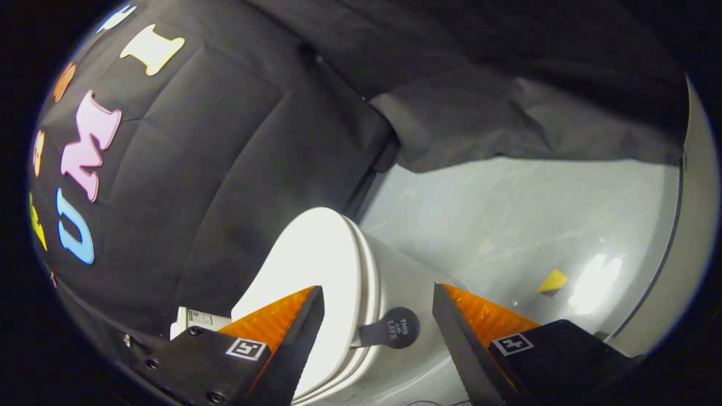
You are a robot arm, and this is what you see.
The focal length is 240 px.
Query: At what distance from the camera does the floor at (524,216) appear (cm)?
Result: 47.2 centimeters
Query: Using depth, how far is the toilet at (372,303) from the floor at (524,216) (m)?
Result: 0.464 meters
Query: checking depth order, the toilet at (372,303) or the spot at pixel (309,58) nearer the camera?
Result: the toilet at (372,303)
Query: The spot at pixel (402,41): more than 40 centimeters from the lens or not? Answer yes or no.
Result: yes
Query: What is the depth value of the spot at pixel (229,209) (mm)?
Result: 649 millimeters
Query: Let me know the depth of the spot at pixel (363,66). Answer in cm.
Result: 62.2 centimeters
